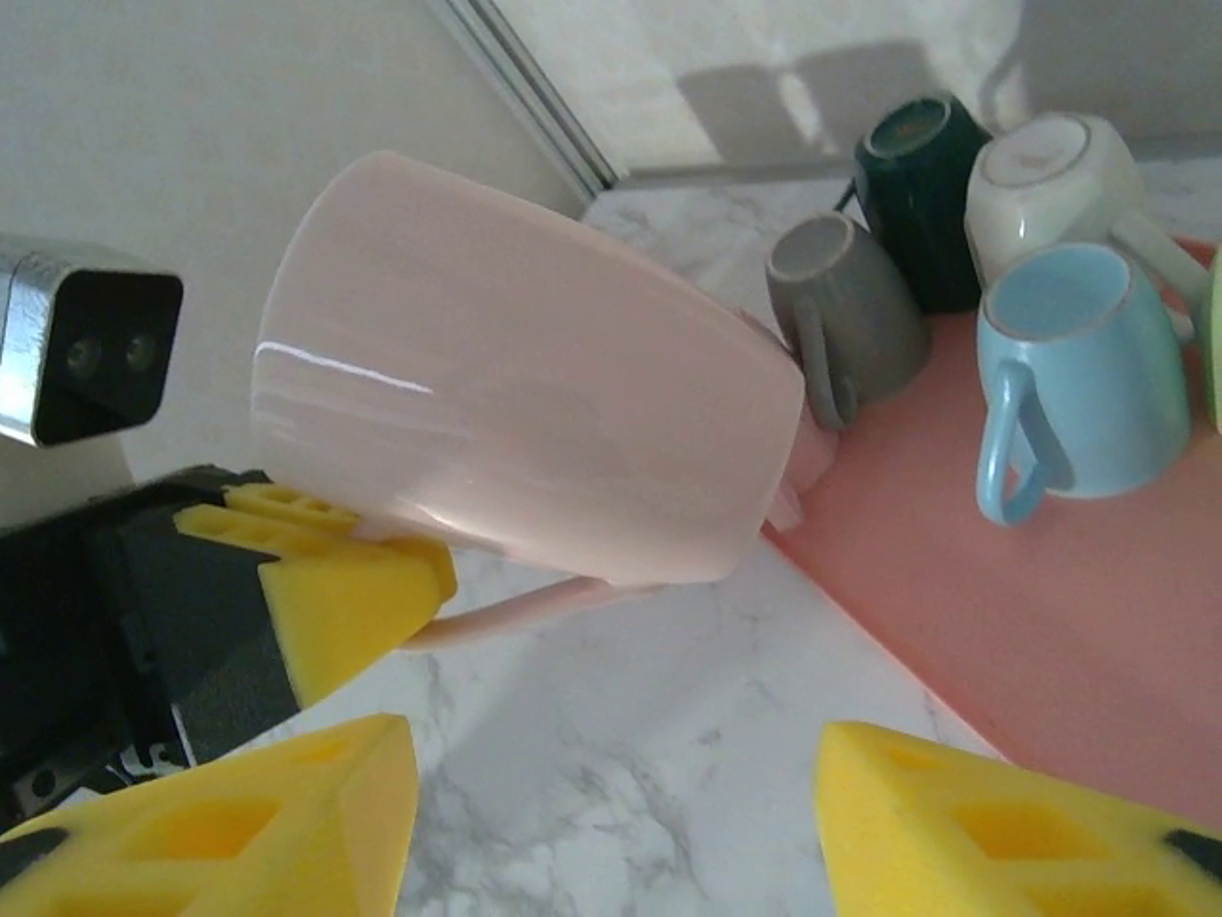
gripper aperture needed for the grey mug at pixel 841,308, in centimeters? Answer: 7.7 centimeters
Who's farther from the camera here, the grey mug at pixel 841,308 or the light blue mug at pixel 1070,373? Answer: The grey mug
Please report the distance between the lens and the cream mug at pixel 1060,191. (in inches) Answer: 13.3 inches
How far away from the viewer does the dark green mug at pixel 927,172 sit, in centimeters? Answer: 40.3 centimeters
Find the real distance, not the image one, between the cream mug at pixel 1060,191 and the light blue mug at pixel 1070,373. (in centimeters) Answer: 9.2 centimeters
